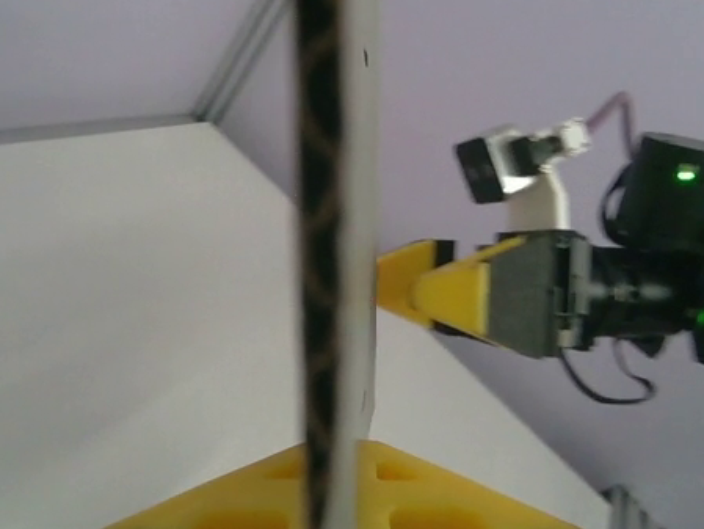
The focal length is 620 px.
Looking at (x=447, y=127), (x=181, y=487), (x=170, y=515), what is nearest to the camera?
(x=170, y=515)

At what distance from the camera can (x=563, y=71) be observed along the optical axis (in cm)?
67.4

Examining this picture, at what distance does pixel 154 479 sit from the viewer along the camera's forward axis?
1.378ft

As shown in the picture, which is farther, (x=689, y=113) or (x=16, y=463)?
(x=689, y=113)

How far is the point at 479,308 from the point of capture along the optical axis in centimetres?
27.8

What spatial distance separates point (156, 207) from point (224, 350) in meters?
0.189

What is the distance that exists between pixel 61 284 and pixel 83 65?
0.863 ft

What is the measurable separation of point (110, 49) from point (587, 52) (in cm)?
50.8

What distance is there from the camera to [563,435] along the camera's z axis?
80.8cm

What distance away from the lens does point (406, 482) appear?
3.04 inches

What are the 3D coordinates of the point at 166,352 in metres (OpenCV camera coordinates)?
(-0.155, 0.073, 0.508)

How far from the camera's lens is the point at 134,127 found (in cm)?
73.6

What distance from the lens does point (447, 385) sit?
0.749 metres

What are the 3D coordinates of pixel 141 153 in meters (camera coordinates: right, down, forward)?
(-0.245, -0.130, 0.700)

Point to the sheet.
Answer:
(322, 186)

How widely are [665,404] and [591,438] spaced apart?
101mm

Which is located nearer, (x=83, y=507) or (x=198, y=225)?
(x=83, y=507)

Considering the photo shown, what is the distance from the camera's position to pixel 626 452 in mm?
784
